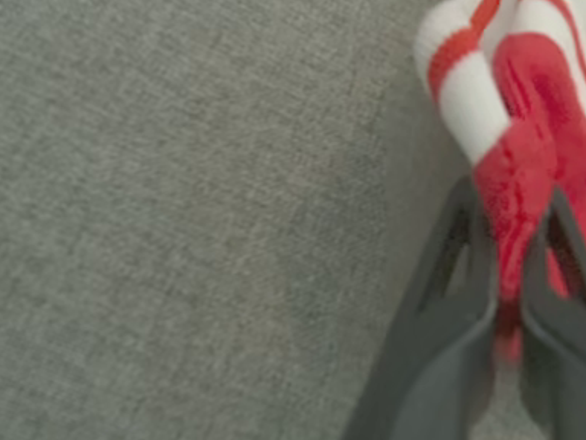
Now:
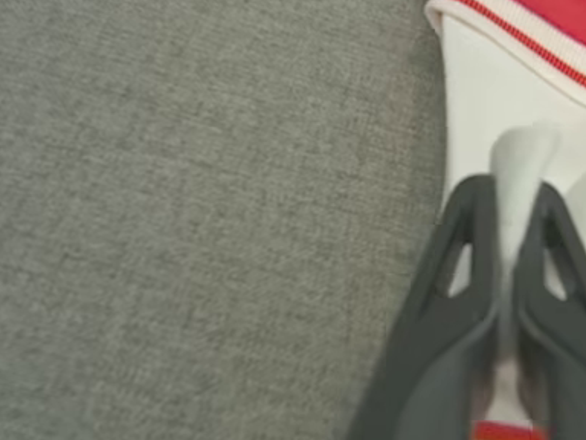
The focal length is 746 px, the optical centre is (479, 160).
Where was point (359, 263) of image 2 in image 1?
[366, 38]
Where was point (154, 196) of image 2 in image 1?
out of view
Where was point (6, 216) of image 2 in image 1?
out of view
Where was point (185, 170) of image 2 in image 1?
out of view
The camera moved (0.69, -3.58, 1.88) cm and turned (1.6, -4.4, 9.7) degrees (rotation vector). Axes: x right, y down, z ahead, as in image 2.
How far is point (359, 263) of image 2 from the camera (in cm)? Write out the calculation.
Match in image 1: (366, 38)
Lens distortion: small
Corrected for the turn = (366, 38) rotated by (-1.6, 4.4, -9.7) degrees = (407, 76)
Disparity in y = 76 - 263 = -187 px
Pixels from centre = 76 - 160 = -84 px
Depth = (focal length * move down - pixels from centre * move ahead) / disparity = (746 * (-3.58) - (-84) * 1.88) / (-187) = (-2670.68 - (-157.92)) / (-187) = -2512.76 / (-187) = 13.4 cm
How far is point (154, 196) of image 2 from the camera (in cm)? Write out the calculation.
Match in image 1: out of view, so can't triangulate
Estimated depth ~ 13.0 cm
